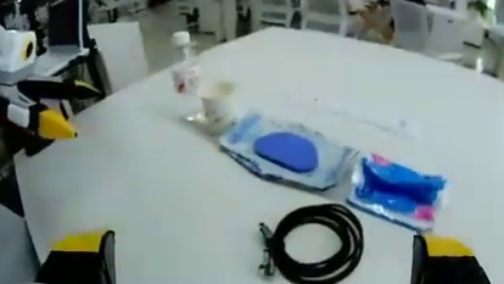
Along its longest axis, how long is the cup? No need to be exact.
93 mm
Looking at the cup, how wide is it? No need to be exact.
53 mm
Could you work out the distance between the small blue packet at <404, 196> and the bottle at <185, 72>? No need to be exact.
420 mm
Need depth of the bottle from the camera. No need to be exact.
461 mm
